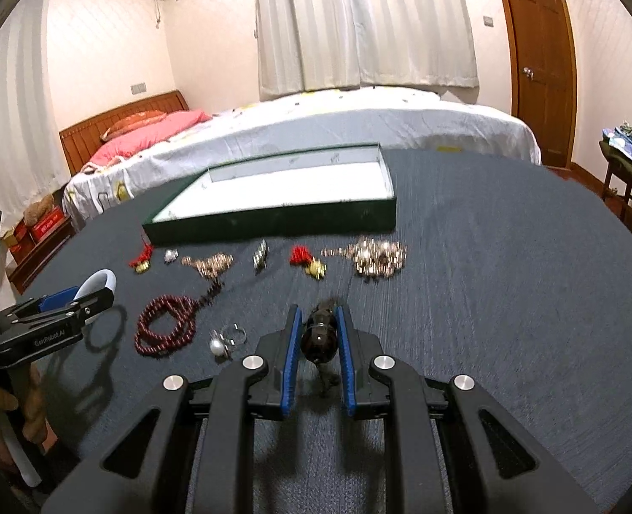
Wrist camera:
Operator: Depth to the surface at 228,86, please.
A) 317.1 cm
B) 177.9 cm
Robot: B) 177.9 cm
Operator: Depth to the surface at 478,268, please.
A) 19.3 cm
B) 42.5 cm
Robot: A) 19.3 cm
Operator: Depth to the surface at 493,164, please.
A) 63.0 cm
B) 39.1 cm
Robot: B) 39.1 cm
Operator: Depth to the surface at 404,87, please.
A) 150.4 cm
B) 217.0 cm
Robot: A) 150.4 cm
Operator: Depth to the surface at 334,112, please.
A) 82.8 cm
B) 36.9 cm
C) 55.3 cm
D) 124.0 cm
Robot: C) 55.3 cm
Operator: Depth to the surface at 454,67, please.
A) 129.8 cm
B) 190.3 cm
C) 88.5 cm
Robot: A) 129.8 cm
